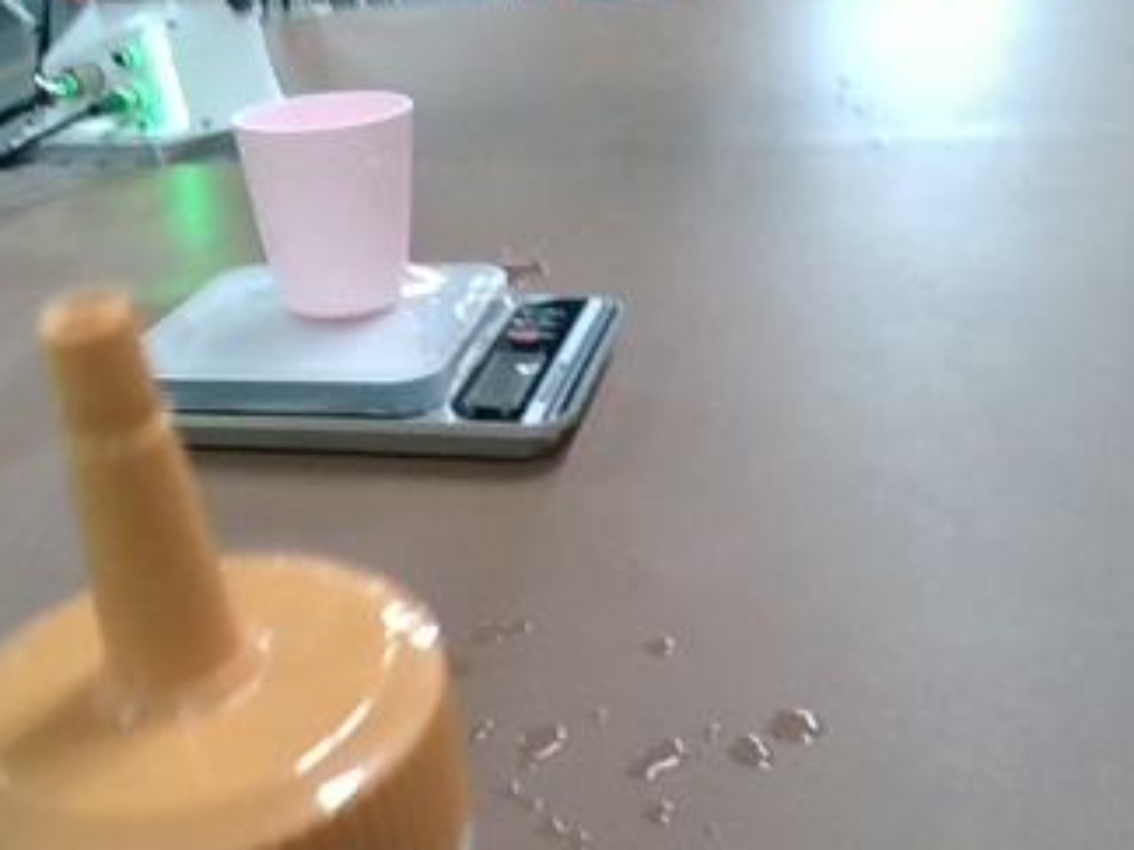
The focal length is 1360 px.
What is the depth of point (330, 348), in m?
0.56
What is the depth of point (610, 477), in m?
0.52
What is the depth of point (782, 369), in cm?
59.3
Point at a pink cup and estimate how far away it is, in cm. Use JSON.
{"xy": [323, 152], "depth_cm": 53.9}
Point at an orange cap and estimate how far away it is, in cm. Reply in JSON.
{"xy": [197, 781], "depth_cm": 12.0}
